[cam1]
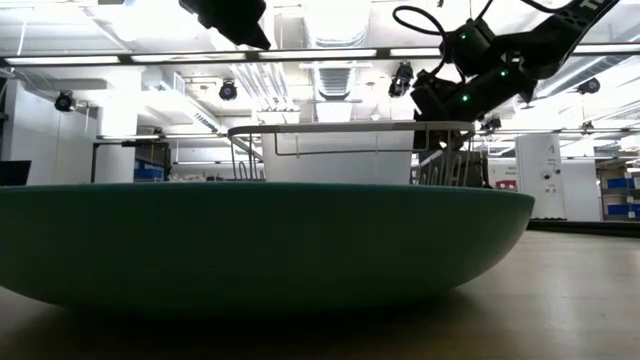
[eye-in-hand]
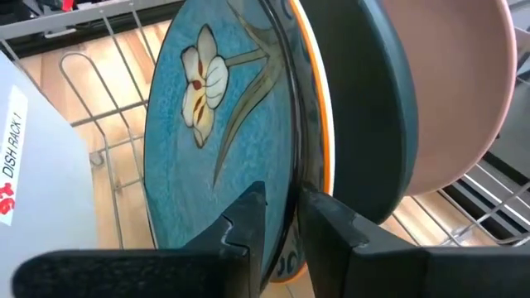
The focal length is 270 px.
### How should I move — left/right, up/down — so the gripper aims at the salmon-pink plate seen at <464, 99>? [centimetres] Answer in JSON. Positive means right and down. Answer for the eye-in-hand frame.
{"right_cm": 10.5, "down_cm": -2.7}

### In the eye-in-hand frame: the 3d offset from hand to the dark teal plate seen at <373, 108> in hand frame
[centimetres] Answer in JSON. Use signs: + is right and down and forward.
{"right_cm": 3.5, "down_cm": -3.2, "forward_cm": 1.5}

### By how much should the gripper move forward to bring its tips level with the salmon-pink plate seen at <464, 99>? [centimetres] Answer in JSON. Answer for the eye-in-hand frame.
{"answer_cm": 5.9}

